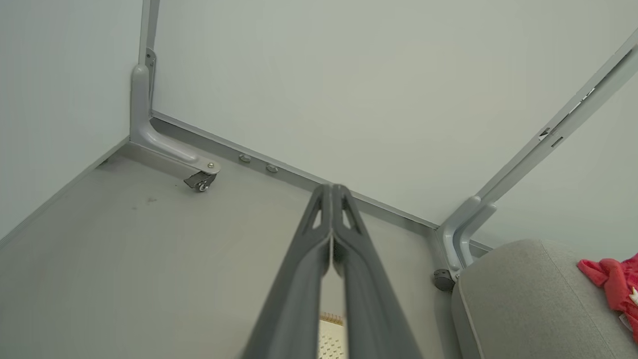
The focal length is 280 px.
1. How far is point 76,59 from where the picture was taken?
37.6 cm.
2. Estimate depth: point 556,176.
74.6 cm.
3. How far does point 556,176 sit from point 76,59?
107.3 cm.
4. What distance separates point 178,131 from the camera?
75.0 cm.
